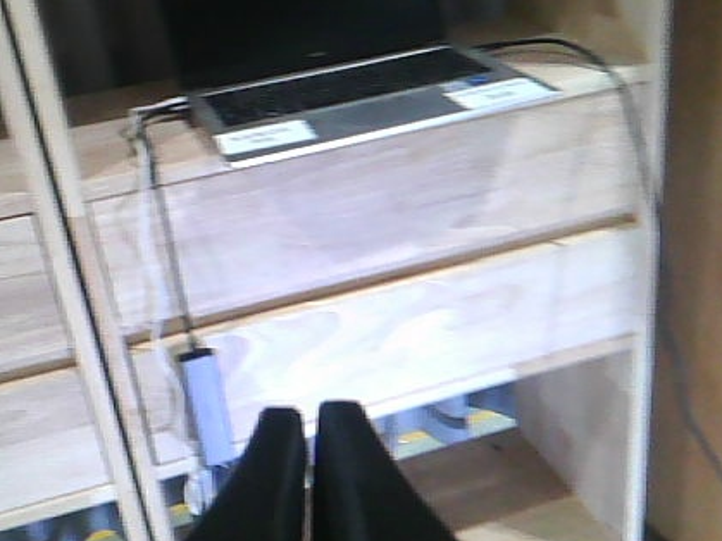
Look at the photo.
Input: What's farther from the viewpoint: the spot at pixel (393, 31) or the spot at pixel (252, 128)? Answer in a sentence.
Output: Of the spot at pixel (393, 31) and the spot at pixel (252, 128), the one with the larger depth is the spot at pixel (393, 31).
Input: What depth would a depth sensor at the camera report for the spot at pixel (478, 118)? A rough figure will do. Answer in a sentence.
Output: The spot at pixel (478, 118) sits 32 inches from the camera.
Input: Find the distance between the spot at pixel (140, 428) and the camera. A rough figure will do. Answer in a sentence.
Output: From the viewpoint of this photo, the spot at pixel (140, 428) is 33 inches away.
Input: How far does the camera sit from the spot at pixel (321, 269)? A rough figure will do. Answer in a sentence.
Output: From where the picture was taken, the spot at pixel (321, 269) is about 33 inches away.
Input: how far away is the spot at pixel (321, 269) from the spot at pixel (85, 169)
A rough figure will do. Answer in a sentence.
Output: The Euclidean distance from the spot at pixel (85, 169) to the spot at pixel (321, 269) measures 9 inches.
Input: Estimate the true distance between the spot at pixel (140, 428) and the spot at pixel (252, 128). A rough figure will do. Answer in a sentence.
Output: The actual distance between the spot at pixel (140, 428) and the spot at pixel (252, 128) is close to 12 inches.
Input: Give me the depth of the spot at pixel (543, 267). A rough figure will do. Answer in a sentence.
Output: From the lens, the spot at pixel (543, 267) is about 36 inches away.
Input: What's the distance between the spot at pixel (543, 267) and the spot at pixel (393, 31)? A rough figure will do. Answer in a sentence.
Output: From the spot at pixel (543, 267) to the spot at pixel (393, 31) it is 12 inches.
